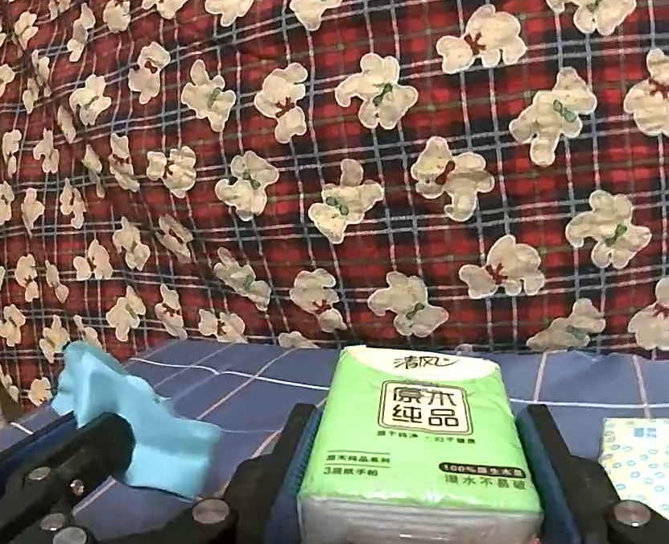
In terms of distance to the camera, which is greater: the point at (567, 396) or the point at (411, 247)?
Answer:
The point at (411, 247)
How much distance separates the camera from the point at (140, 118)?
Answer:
Around 21.2 inches
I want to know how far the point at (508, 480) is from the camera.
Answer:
Around 3.5 inches
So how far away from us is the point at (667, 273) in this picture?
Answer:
Around 14.5 inches
